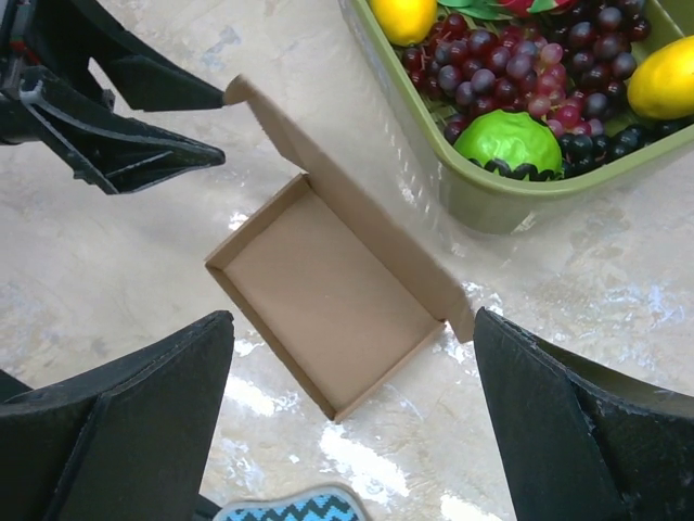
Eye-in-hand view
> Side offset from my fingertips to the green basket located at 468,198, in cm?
Roughly 8.5 cm to the right for the green basket located at 468,198.
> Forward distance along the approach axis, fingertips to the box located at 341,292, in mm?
About 170 mm along the axis.
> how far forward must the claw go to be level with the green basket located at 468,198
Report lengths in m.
0.160 m forward.
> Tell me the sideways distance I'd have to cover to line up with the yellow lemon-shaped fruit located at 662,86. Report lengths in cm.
Something like 23.1 cm to the right.
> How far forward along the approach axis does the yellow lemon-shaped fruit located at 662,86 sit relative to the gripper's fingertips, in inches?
Roughly 8.9 in ahead of the tips.
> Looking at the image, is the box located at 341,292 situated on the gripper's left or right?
Left, no doubt.
